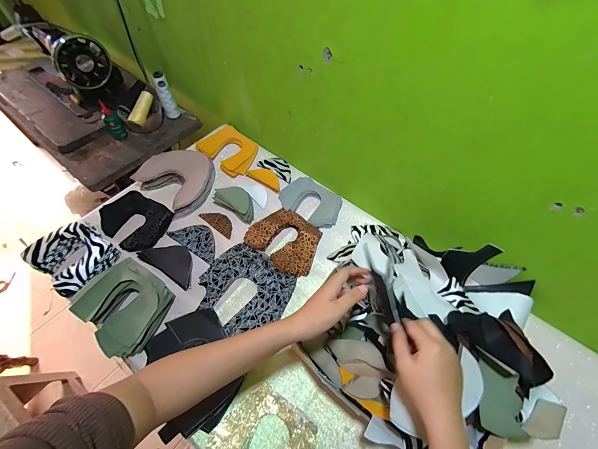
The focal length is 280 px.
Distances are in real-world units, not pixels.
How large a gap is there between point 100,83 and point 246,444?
1.001m

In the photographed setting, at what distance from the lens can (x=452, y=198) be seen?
541 millimetres

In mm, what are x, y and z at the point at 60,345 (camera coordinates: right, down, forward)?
(-1019, 516, 1191)

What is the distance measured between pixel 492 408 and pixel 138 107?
108.1 cm

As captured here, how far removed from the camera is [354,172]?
70.6cm

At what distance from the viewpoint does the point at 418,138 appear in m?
0.516

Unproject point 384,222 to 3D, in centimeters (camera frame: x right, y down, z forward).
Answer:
(22.2, -0.4, 72.1)

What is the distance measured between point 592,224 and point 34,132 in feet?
4.405

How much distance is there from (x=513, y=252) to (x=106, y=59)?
3.707ft

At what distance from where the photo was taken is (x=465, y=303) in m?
0.526

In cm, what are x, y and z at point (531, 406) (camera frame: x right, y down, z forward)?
(33.3, 26.2, 39.9)

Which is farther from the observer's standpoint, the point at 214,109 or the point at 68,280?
the point at 214,109

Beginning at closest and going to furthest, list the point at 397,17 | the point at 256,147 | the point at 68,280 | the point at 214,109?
the point at 397,17 < the point at 68,280 < the point at 256,147 < the point at 214,109

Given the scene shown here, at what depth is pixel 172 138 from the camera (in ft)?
2.868

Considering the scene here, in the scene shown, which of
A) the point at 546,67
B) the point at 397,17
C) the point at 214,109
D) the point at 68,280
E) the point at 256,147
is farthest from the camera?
the point at 214,109

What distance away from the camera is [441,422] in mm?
293

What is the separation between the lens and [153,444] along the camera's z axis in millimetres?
1003

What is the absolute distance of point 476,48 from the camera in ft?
1.240

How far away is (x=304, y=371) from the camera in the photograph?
53.8 cm

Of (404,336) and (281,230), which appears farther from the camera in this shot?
(281,230)

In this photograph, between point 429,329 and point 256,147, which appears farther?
point 256,147

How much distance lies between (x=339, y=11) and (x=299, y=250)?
460 millimetres

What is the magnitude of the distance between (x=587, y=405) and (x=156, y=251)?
2.962ft
